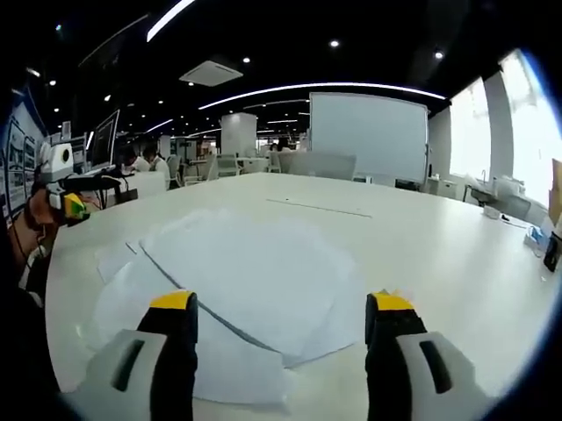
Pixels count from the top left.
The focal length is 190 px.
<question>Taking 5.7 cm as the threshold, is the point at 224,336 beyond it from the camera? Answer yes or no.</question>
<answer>Yes.</answer>
